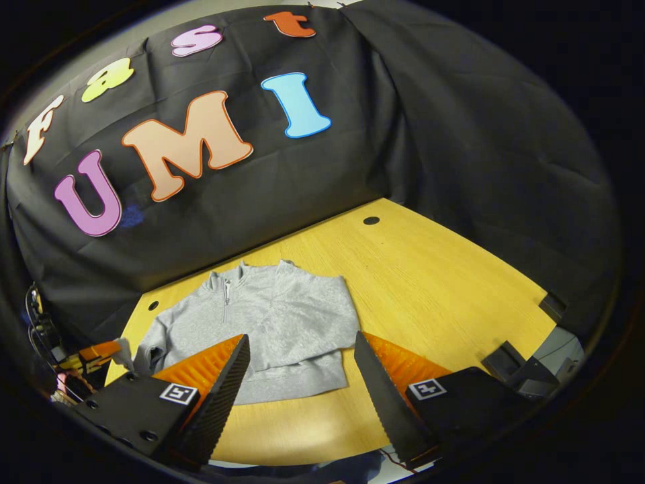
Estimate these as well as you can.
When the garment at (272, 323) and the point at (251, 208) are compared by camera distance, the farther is the point at (251, 208).
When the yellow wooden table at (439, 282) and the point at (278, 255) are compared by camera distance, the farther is the point at (278, 255).
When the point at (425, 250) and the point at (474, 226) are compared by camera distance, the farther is the point at (474, 226).
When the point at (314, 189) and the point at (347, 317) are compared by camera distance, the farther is the point at (314, 189).
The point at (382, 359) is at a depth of 10.4 cm.
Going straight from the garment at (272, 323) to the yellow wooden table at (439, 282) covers 35.5 cm.
